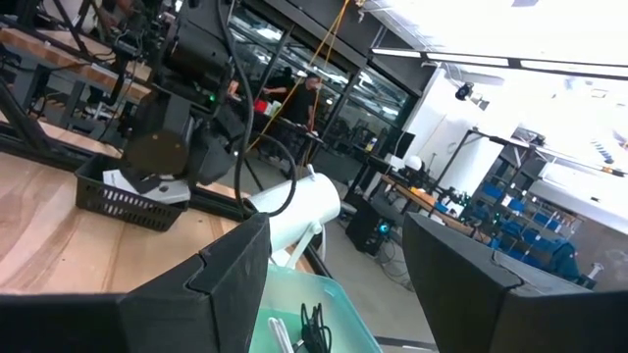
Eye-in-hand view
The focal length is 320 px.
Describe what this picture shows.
A gripper's two dark fingers point toward a table holding a black basket, a white cylinder and a pale green bin, with a robot arm nearby and a large, bright workshop stretching out behind.
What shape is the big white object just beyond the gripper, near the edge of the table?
It is shaped like a cylinder.
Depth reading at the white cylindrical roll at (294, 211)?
0.523 metres or so.
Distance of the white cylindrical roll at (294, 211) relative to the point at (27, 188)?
The distance is about 0.375 metres.
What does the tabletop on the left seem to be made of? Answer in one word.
Wood
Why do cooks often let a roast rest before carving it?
Resting helps the meat hold on to its juices, so less runs out when it is cut.
